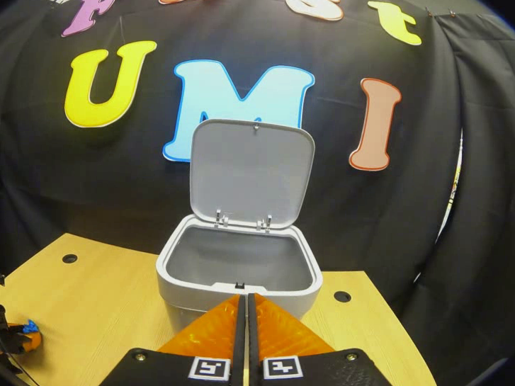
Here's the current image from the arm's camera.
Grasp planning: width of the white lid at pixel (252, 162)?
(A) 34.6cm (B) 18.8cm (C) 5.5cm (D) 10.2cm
(B)
